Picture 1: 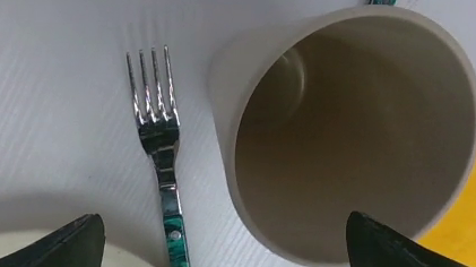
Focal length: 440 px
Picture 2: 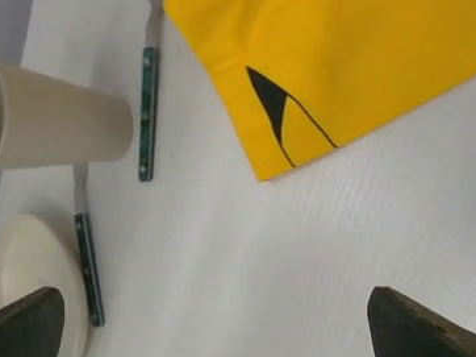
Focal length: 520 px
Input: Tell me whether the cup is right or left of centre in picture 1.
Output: right
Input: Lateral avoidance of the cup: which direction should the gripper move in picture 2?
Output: right
